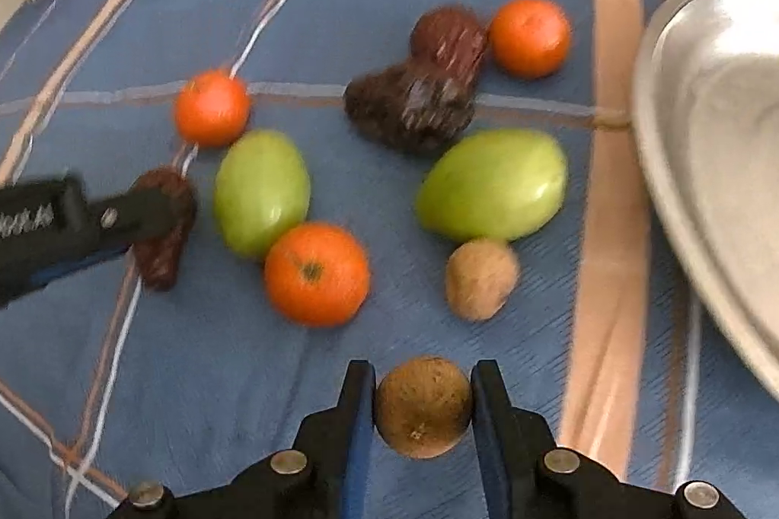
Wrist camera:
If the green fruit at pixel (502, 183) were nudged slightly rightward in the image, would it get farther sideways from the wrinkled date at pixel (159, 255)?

yes

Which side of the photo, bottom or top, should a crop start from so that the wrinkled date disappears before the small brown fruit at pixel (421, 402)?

top

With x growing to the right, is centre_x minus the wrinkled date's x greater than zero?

yes

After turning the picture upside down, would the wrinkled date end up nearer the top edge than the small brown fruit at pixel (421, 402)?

no

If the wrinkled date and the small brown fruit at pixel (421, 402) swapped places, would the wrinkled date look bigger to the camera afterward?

yes

